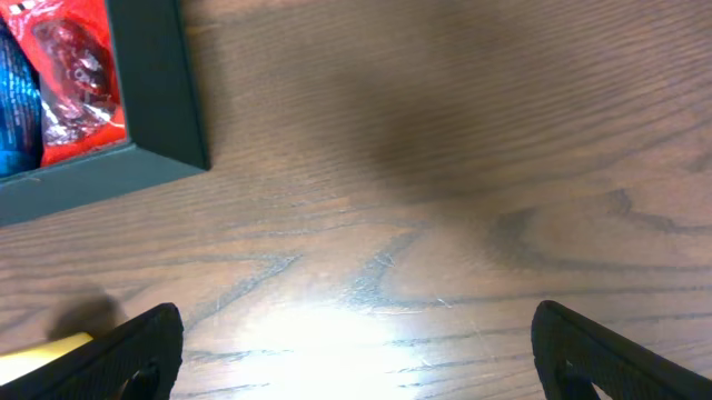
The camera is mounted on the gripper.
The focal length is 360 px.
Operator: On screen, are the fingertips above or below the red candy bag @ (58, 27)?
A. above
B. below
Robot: B
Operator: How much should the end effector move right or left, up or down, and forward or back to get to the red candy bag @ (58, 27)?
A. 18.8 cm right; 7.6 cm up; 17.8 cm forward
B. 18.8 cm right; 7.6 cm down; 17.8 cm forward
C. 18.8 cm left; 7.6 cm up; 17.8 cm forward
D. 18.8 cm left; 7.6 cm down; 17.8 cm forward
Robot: C
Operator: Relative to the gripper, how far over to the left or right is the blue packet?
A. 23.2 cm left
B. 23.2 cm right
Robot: A
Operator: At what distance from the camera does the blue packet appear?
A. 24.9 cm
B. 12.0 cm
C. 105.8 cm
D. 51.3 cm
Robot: A
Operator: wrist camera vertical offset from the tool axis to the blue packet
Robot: 1.2 cm up
